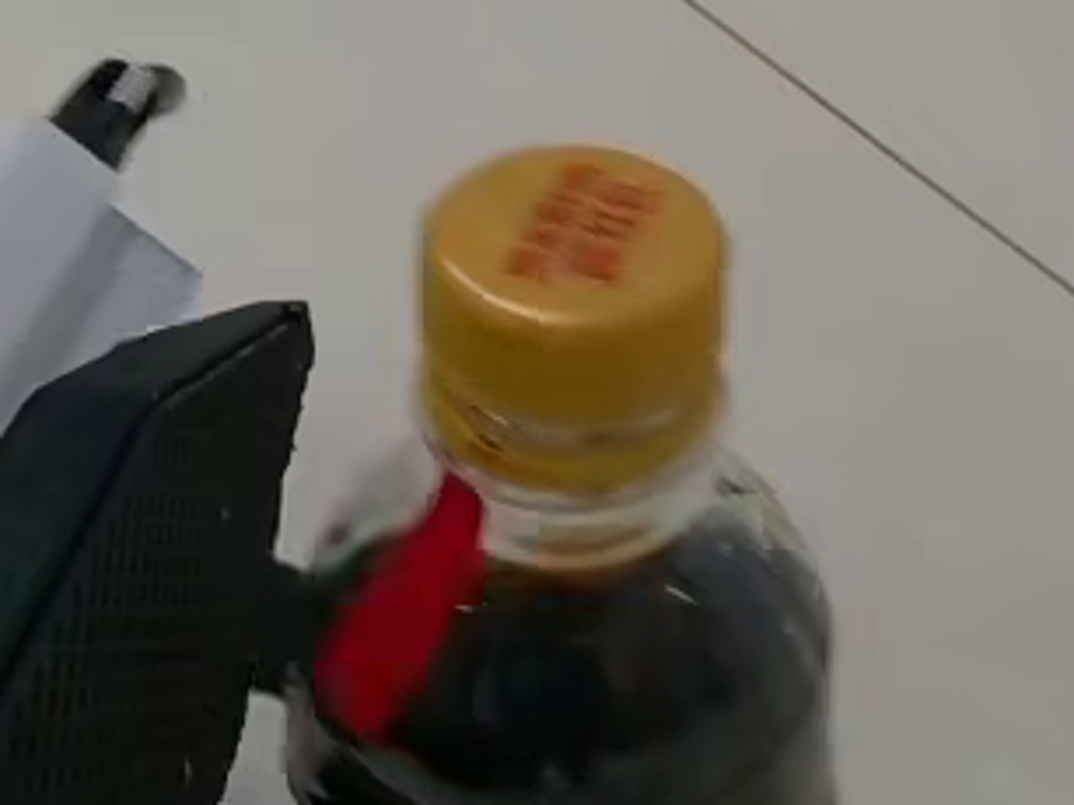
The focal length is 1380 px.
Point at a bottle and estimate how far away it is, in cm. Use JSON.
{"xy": [568, 582], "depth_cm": 14.3}
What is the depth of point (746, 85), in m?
0.472
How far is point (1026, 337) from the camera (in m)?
0.362
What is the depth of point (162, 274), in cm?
15.4
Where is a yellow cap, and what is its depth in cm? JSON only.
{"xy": [575, 264], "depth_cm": 12.5}
